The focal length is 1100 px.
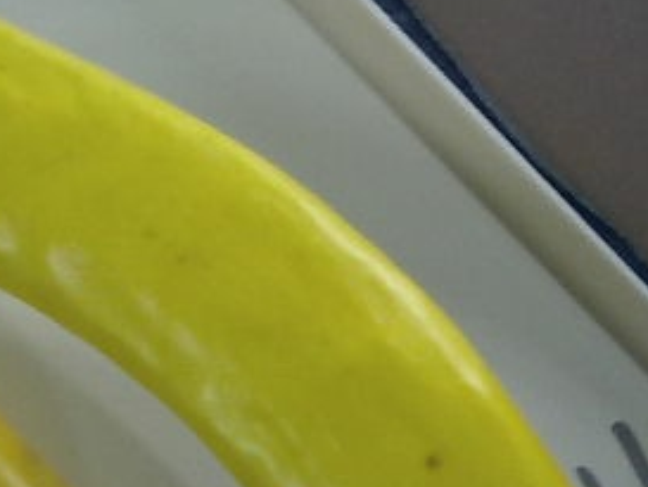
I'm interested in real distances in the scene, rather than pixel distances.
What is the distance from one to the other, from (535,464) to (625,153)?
5.49 inches

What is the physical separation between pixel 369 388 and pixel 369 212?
0.368ft

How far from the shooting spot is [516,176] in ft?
0.797

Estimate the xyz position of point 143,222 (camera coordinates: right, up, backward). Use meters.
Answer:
(-0.023, 0.003, -0.145)

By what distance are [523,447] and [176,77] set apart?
0.441ft

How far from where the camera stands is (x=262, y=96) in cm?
24.5

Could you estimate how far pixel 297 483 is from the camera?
139 millimetres

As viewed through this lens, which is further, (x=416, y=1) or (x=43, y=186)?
(x=416, y=1)

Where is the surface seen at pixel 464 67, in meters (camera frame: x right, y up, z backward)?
(0.033, 0.041, -0.255)

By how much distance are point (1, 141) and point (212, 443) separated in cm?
5.0

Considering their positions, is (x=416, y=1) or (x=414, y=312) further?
(x=416, y=1)

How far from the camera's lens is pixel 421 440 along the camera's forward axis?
13.5 cm

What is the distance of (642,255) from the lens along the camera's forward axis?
0.257 meters

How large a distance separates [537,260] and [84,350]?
100 mm

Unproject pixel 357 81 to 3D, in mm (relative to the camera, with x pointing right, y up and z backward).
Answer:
(7, 37, -248)

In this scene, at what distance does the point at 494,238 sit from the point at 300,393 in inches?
4.78

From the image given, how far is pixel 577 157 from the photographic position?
25.7 centimetres

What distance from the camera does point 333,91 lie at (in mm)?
247

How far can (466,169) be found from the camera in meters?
0.249

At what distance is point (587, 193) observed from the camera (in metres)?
0.256

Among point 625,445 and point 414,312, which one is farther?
point 625,445
